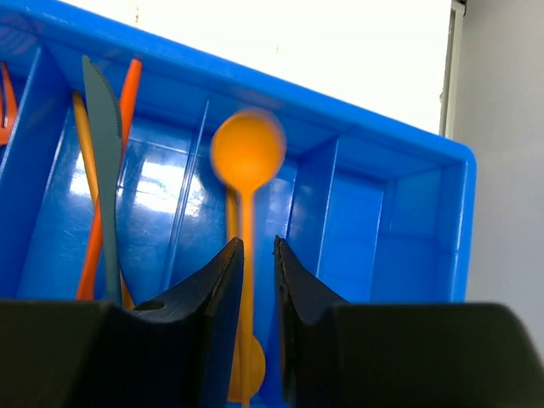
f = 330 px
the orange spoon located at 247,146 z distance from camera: 19.2 cm
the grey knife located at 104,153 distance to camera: 15.9 cm
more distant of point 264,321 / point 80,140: Point 264,321
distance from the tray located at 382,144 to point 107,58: 16.0 cm
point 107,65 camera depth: 16.6 cm
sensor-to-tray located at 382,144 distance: 20.8 cm
